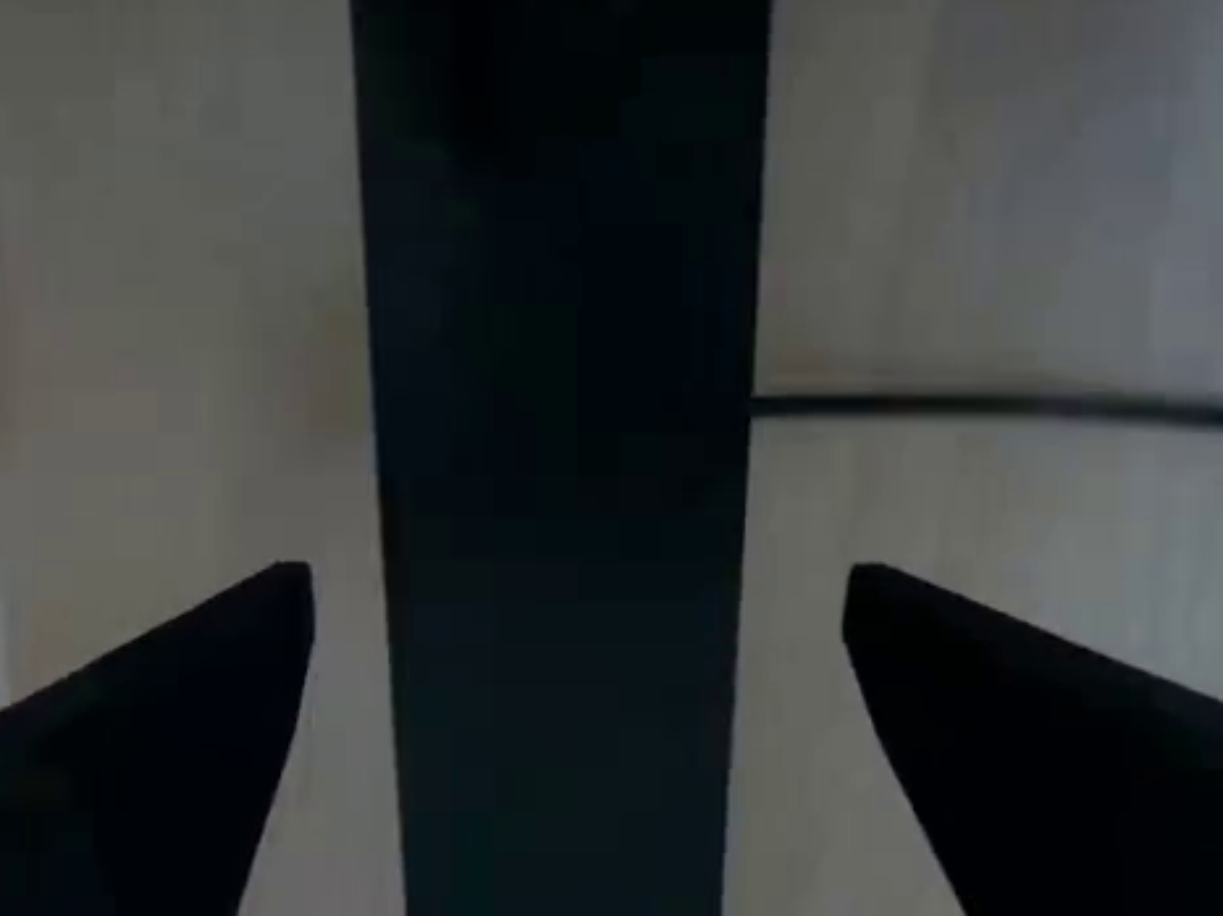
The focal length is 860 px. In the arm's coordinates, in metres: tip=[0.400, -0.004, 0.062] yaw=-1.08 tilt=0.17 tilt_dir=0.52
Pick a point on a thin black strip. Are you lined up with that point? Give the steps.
Thin black strip: pixel (1085, 405)
Where the gripper would land: (552, 472)
Gap right in the picture ~ 0.107 m
Gap up in the picture ~ 0.014 m
Picture right, in the arm's axes = (cos(yaw), sin(yaw)) = (cos(-1.08), sin(-1.08)) = (0.471, -0.882)
Picture up, in the arm's axes = (-sin(yaw), cos(yaw)) = (0.882, 0.471)
Move = gap right * picture right + gap up * picture up = 0.107 * (0.471, -0.882) + 0.014 * (0.882, 0.471) = (0.063, -0.088) m
Target = tip + move = (0.400, -0.004) + (0.063, -0.088) = (0.463, -0.092) m
Length of the move = sqrt(0.063**2 + (-0.088)**2) = 0.108 m
Lined up (within 0.02 m)? 0.108 >= 0.02, so no
